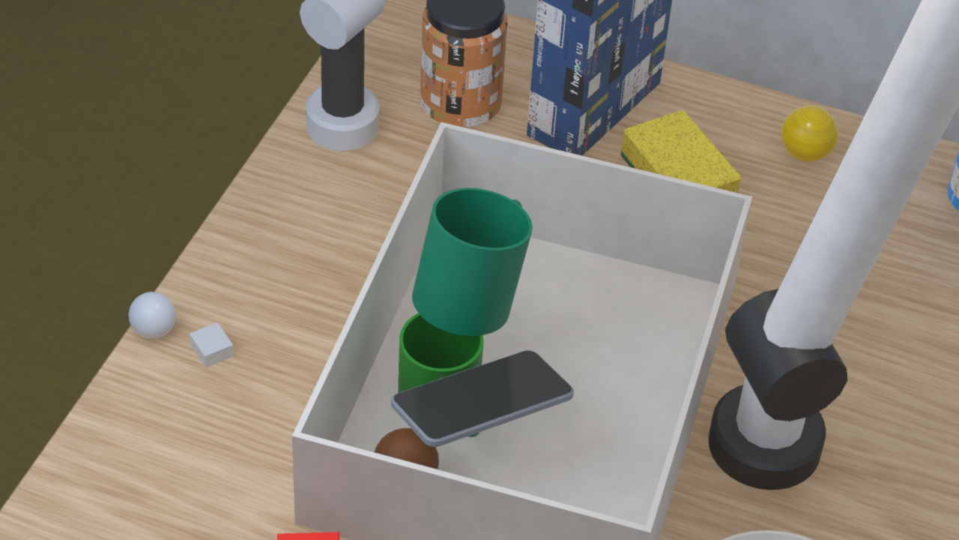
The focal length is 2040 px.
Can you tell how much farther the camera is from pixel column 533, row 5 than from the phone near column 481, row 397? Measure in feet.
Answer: About 2.4 ft
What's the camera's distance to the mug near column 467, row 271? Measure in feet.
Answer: About 5.7 ft
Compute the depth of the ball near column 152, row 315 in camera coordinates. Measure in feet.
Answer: About 6.1 ft
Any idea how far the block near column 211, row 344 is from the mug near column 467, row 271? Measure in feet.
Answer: About 0.9 ft
